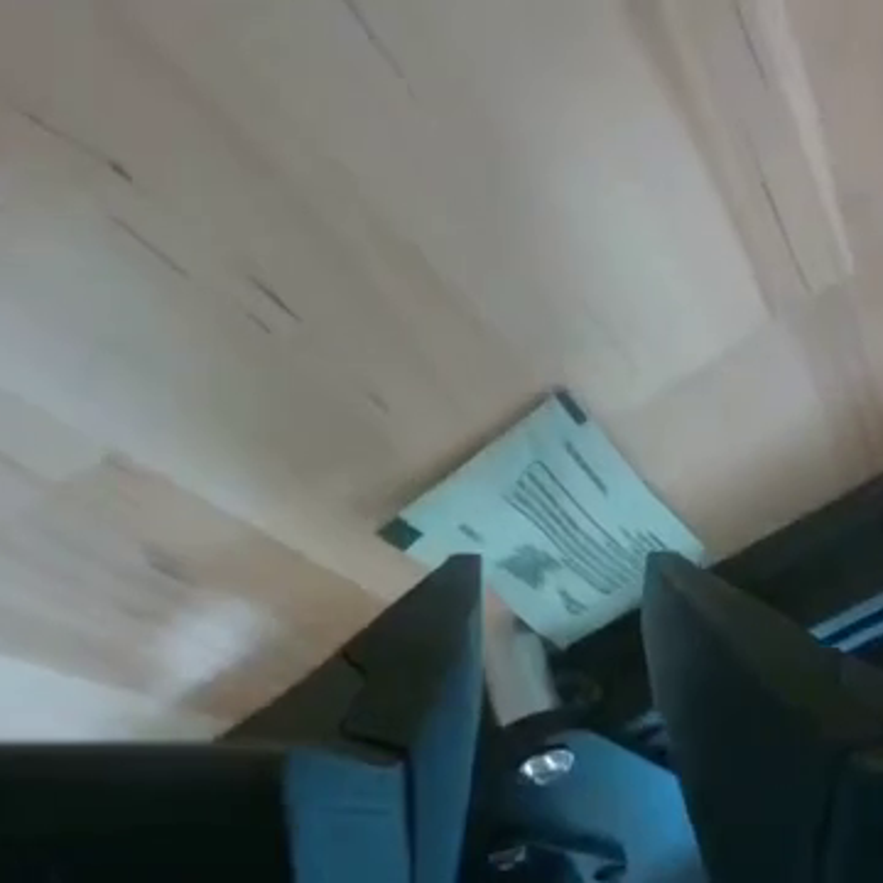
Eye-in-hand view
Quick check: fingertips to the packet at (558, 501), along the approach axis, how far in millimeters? 18 mm
